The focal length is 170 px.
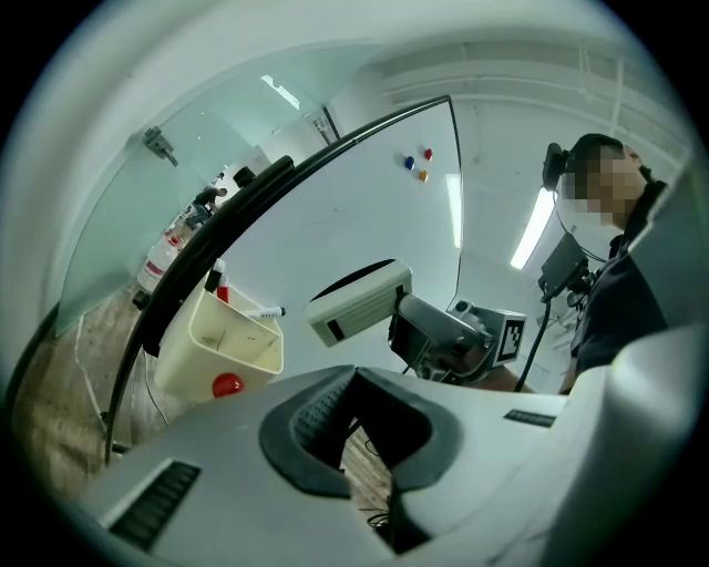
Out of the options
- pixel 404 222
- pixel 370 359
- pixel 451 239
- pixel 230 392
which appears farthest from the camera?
pixel 451 239

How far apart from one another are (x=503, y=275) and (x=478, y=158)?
6.603 feet

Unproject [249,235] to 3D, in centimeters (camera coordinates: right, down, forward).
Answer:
(-13.3, -6.0, 18.8)

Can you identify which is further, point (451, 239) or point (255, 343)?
point (451, 239)

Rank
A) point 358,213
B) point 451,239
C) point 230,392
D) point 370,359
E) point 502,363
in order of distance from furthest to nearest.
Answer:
point 451,239 → point 370,359 → point 358,213 → point 502,363 → point 230,392

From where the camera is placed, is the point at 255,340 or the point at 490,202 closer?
the point at 255,340

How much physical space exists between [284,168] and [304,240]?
0.338ft

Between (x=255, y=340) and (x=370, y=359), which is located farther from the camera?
(x=370, y=359)

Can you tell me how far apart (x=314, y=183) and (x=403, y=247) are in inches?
11.08

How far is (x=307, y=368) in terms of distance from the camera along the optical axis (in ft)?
1.163

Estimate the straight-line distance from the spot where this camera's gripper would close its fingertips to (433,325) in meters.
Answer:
0.080

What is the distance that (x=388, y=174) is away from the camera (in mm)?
290

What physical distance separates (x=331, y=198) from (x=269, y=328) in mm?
215

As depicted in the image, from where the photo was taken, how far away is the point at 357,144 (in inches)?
8.87

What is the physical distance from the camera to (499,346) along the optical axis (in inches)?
5.82

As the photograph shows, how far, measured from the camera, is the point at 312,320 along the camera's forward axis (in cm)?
14.4

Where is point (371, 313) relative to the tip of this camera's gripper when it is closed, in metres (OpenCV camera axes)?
(0.009, -0.023, 0.051)

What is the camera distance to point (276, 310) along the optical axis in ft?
0.779

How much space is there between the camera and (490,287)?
2.553m

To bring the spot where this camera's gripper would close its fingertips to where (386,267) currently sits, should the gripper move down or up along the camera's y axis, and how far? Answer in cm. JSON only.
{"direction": "up", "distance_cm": 6.9}

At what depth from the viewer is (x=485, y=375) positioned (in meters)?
0.154

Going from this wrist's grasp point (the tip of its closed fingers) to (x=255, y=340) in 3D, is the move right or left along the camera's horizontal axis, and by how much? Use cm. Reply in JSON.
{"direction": "left", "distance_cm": 13.4}

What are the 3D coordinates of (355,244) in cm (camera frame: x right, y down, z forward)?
(0.1, -7.2, 30.7)

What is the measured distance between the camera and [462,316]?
0.202 m

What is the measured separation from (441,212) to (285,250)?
50.2 centimetres

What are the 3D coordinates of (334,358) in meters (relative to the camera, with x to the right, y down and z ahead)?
(-0.053, 0.196, 0.407)

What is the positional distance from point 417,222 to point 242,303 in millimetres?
429
